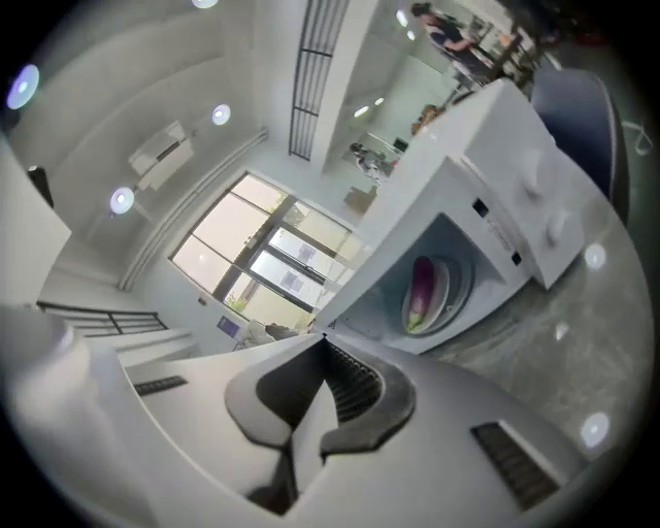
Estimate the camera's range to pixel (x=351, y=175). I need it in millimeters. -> 4260
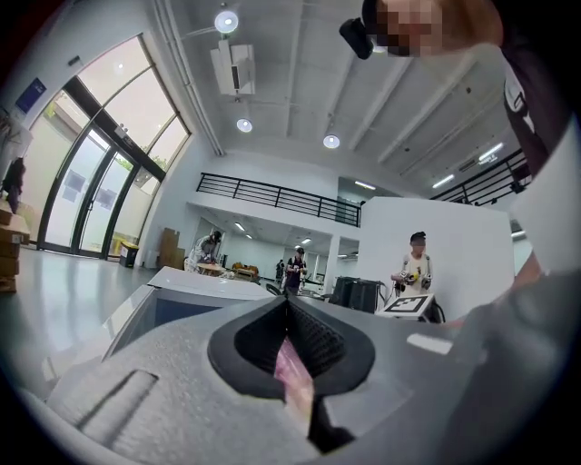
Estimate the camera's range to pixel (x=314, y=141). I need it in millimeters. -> 4416
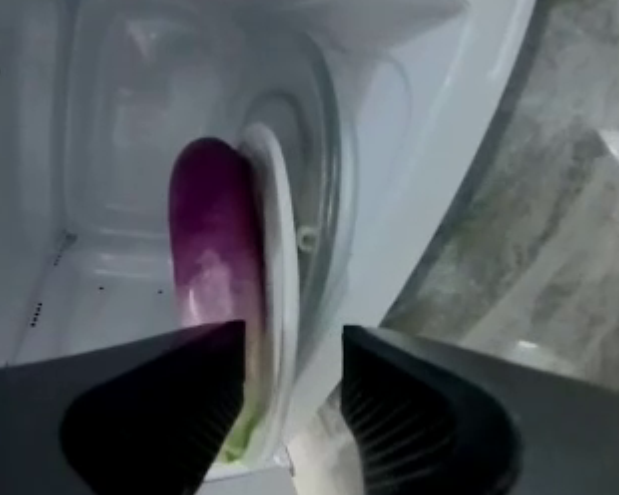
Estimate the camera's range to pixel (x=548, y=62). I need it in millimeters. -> 86
